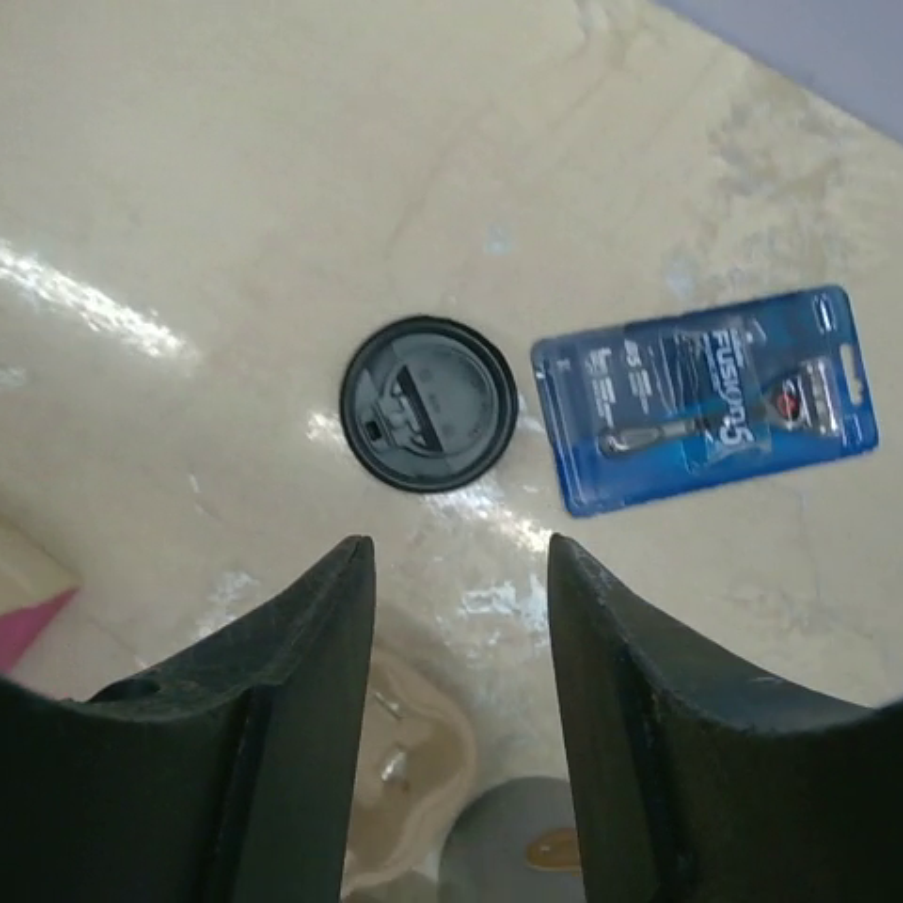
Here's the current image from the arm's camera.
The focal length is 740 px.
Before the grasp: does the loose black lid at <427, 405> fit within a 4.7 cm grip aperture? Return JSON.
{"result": false}
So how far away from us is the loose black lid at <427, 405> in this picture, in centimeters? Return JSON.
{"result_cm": 39.2}
